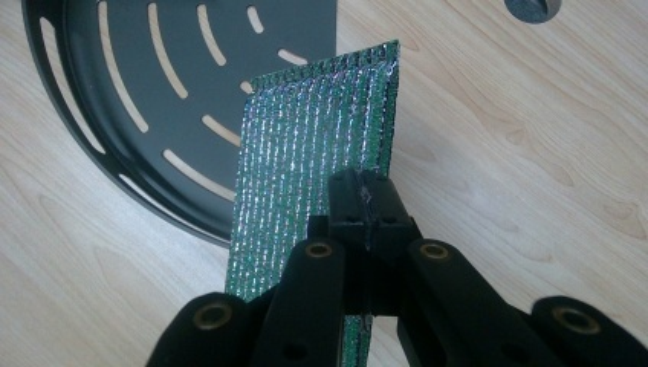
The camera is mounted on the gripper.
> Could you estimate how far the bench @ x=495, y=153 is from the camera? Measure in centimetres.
26.2 centimetres
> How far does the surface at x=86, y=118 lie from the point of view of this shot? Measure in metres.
0.249 metres
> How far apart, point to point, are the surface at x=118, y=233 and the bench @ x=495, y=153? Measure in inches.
11.7 inches
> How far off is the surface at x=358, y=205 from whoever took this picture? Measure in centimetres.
8.9 centimetres
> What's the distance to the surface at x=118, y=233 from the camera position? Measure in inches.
9.8 inches
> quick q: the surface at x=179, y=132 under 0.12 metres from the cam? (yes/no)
no
